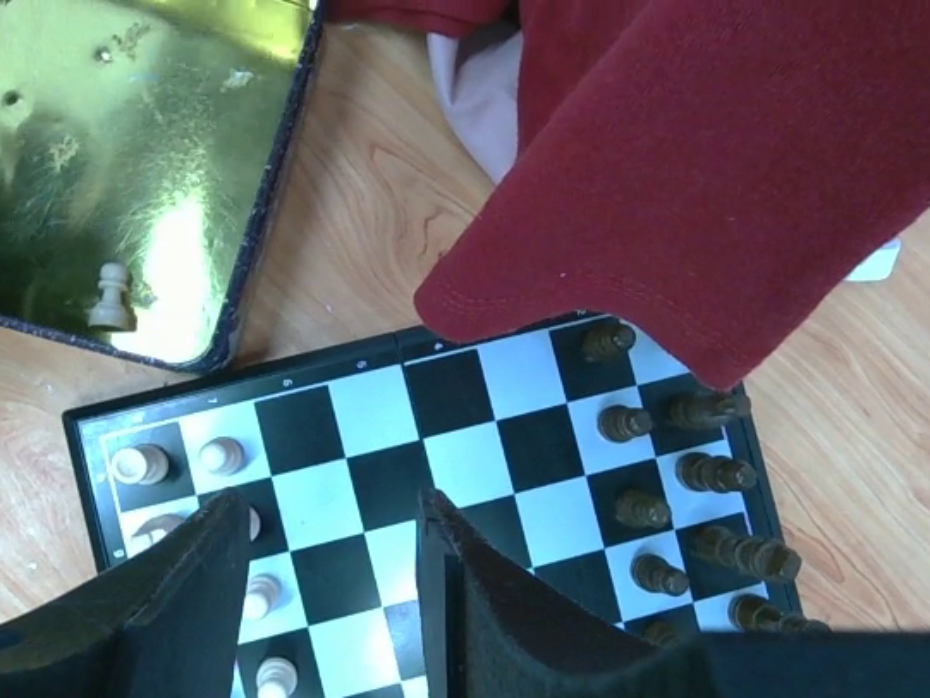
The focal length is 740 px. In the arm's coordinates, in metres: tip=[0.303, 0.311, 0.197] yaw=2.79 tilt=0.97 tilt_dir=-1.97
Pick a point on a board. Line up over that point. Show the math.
Board: at (380, 416)
Where the gripper would land: (323, 494)
Error right in the image ~ 0.025 m
Error up in the image ~ 0.031 m
Image right, in the arm's axes = (cos(yaw), sin(yaw)) = (cos(2.79), sin(2.79)) = (-0.939, 0.344)
Image up, in the arm's axes = (-sin(yaw), cos(yaw)) = (-0.344, -0.939)
Move = error right * image right + error up * image up = 0.025 * (-0.939, 0.344) + 0.031 * (-0.344, -0.939) = (-0.034, -0.021) m
New position = tip + move = (0.303, 0.311) + (-0.034, -0.021) = (0.269, 0.290) m
Length of the move = sqrt((-0.034)**2 + (-0.021)**2) = 0.040 m
Lined up before moving (within 0.02 m)? 0.040 >= 0.02, so no
